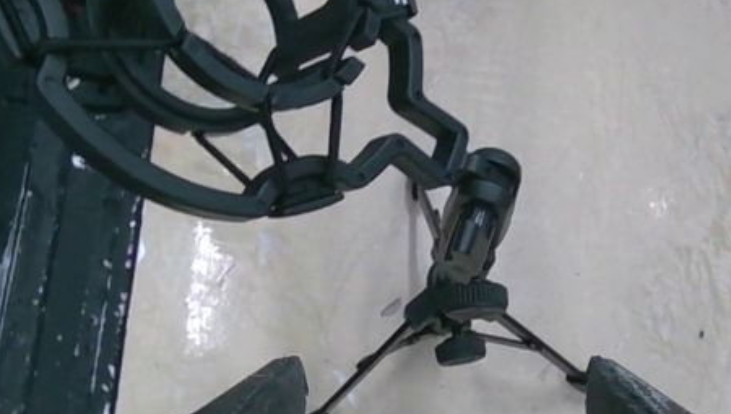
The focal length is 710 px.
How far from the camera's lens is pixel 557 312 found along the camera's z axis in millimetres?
385

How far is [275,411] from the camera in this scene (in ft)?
0.41

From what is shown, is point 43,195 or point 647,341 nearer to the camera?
point 647,341

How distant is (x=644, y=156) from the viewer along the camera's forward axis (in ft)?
1.38

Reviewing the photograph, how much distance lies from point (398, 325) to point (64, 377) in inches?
6.88

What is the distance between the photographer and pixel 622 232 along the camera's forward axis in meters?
0.40

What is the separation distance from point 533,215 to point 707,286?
0.11 meters

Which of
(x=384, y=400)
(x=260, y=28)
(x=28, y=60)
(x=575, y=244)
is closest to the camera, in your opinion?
(x=28, y=60)

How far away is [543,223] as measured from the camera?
1.330 feet

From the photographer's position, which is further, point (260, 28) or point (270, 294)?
point (260, 28)

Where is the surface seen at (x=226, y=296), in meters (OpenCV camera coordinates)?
(-0.075, 0.050, 0.393)

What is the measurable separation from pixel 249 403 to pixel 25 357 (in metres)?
0.31

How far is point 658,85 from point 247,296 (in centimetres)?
28.4

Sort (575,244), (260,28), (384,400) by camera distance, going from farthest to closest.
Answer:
(260,28), (575,244), (384,400)

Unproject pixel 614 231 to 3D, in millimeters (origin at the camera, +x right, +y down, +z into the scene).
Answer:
(147, 14, 403)

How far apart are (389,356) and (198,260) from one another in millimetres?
118

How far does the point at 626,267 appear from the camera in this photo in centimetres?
39.4

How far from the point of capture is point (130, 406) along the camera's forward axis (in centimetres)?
37.1

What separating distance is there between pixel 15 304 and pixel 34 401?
0.175 feet

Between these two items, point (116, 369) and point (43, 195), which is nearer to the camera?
point (116, 369)

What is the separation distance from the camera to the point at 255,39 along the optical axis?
45.4 centimetres

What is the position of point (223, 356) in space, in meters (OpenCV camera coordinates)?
(-0.075, 0.080, 0.380)

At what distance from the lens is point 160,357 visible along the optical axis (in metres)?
0.38
